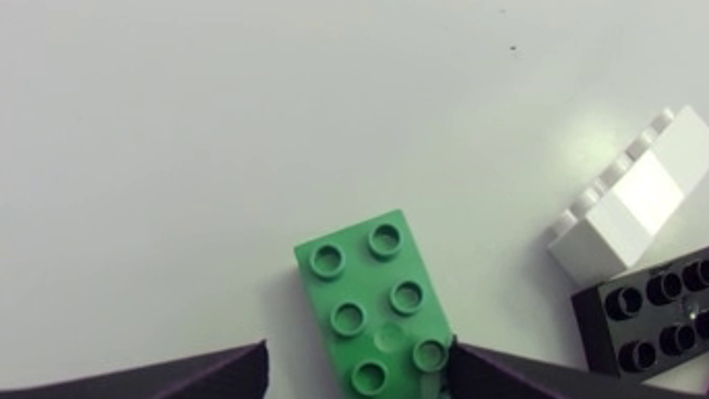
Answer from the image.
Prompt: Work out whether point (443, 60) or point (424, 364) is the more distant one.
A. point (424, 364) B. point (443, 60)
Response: B

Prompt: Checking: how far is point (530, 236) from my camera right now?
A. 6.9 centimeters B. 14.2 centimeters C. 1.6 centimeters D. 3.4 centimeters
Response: B

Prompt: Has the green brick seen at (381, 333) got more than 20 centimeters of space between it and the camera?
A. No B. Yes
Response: A

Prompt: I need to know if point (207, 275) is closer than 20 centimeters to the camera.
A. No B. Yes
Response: B

